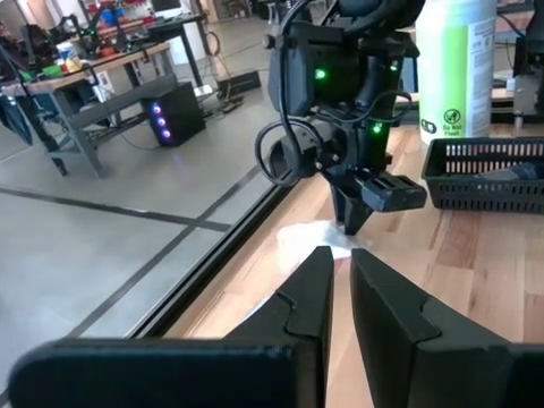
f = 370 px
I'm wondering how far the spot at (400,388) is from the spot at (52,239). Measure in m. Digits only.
2.95
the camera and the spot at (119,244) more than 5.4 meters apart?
no
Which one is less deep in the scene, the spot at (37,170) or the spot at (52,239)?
spot at (52,239)
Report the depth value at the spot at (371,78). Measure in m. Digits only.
0.32
